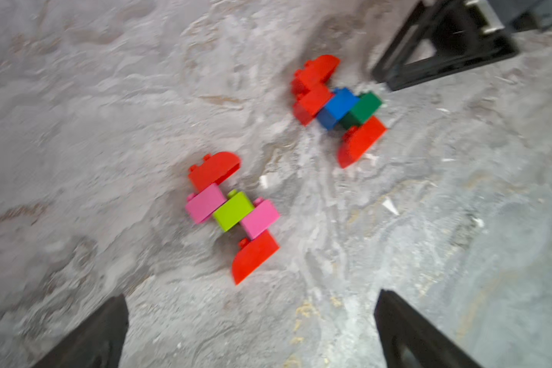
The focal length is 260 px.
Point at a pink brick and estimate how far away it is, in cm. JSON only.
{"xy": [203, 202], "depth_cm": 23.0}
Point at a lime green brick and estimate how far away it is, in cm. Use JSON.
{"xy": [236, 208], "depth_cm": 23.0}
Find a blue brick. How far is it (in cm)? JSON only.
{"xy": [344, 99], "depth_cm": 25.6}
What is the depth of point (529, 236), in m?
0.265
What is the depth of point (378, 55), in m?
0.305
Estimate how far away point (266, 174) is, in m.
0.269
